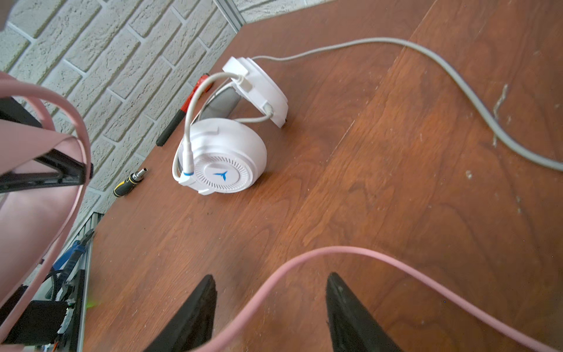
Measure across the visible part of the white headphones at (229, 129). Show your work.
Actual size ≈ 17.1 cm
Edges: (201, 193), (258, 65)
Size in pixels = sqrt((258 - 201)^2 + (193 - 65)^2) = 140 px
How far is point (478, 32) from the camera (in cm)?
18.1
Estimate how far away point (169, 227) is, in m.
0.333
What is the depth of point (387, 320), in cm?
13.1
